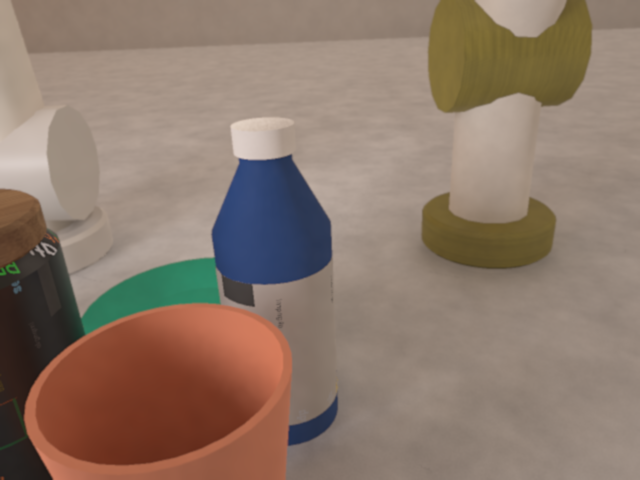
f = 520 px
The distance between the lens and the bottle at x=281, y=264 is 9.6 inches.
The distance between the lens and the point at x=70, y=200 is 18.8 inches.
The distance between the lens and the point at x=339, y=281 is 18.1 inches.
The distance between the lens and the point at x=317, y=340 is 10.7 inches.
